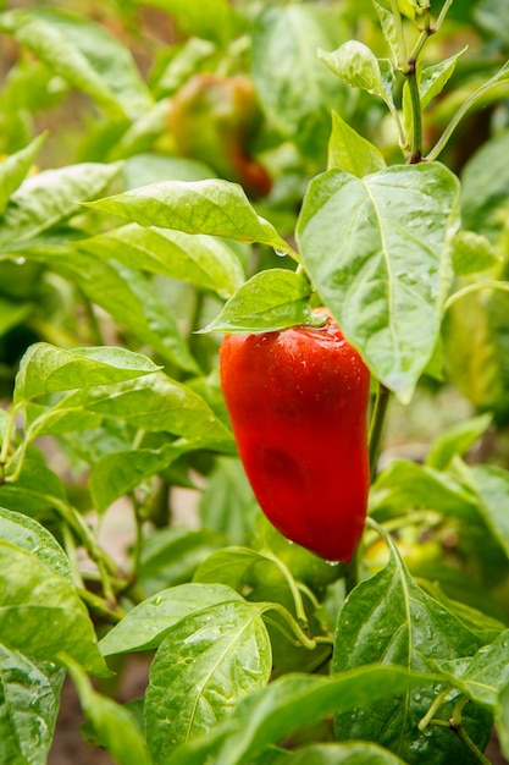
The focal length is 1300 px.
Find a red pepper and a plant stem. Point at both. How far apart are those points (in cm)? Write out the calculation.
Red pepper: pixel (303, 431), depth ~ 59.2 cm
Plant stem: pixel (377, 425), depth ~ 64.3 cm
Difference across the image ~ 3.9 cm
Depth difference = 64.3 - 59.2 = 5.1 cm
Total distance = sqrt(difference across the image**2 + depth difference**2) = sqrt(3.9**2 + 5.1**2) = 6.4 cm
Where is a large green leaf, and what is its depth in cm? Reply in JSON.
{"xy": [383, 262], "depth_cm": 52.1}
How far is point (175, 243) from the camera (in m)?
0.670
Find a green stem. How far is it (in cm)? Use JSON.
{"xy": [415, 116], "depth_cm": 56.6}
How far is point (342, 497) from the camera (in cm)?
61.1
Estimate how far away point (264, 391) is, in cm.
58.6
